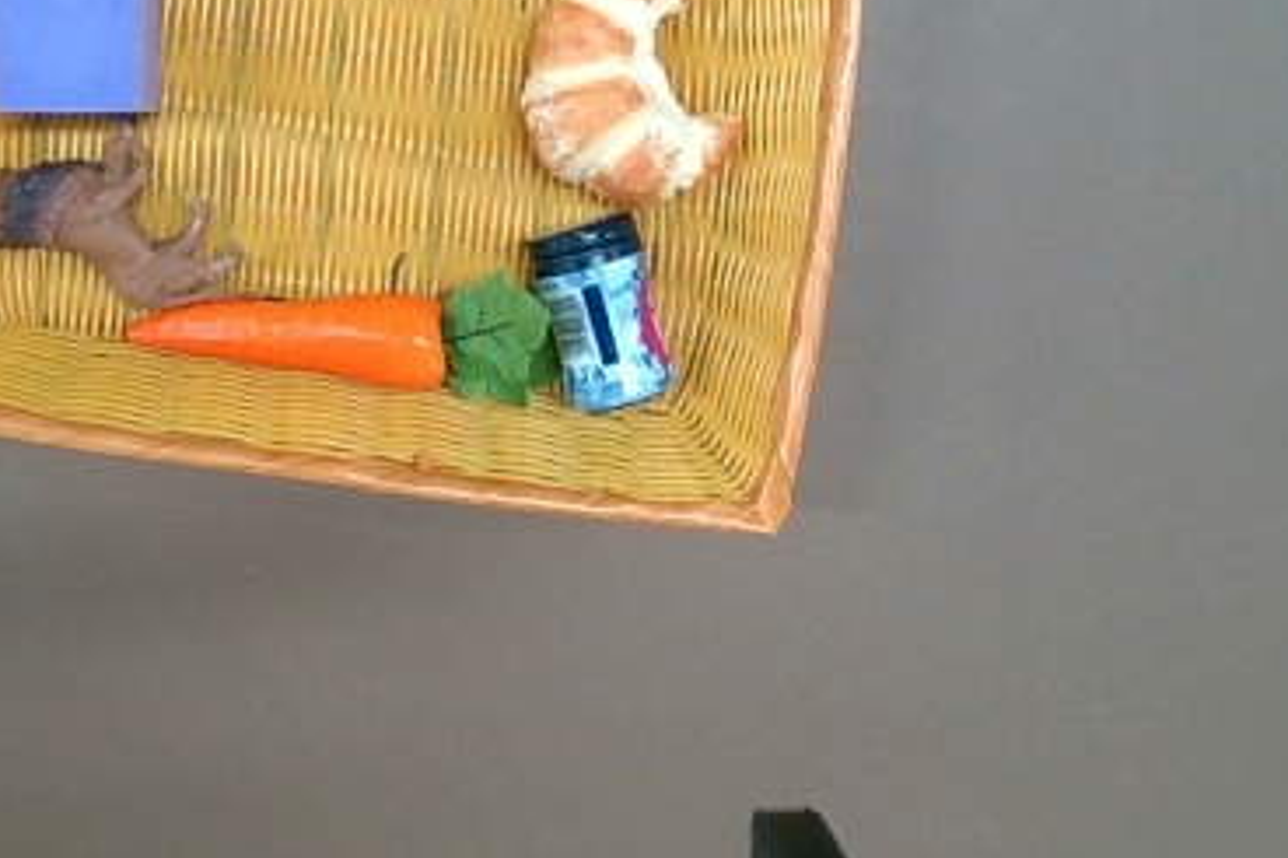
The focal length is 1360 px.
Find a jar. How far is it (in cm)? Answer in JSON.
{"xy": [593, 274], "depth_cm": 56.5}
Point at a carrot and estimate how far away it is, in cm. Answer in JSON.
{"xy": [376, 337], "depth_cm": 58.3}
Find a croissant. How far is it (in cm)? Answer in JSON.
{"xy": [607, 124], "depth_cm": 55.6}
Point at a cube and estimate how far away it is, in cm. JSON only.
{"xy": [71, 12], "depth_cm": 53.6}
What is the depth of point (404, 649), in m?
0.628
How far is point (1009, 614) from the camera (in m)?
0.627
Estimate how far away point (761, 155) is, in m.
0.572
